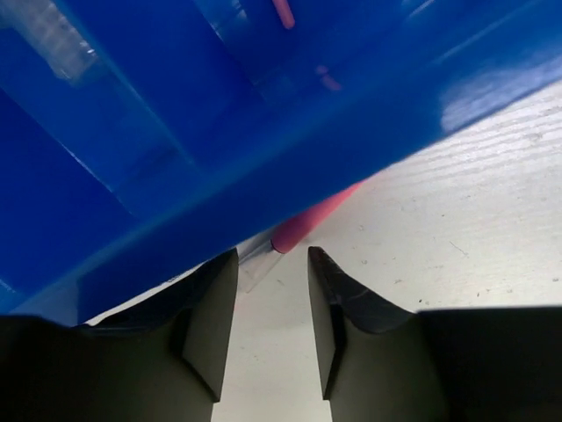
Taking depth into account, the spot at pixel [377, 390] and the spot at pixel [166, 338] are 3.8 cm apart.
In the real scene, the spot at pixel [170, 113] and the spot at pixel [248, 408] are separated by 24.3 cm, point to point.
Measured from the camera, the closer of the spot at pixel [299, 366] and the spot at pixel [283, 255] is the spot at pixel [283, 255].
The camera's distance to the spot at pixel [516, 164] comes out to 12.4 cm.
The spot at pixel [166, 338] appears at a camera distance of 6.4 cm.
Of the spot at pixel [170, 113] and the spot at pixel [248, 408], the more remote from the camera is the spot at pixel [248, 408].
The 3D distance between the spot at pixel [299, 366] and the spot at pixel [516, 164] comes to 16.1 cm.
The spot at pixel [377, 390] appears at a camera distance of 5.2 cm.
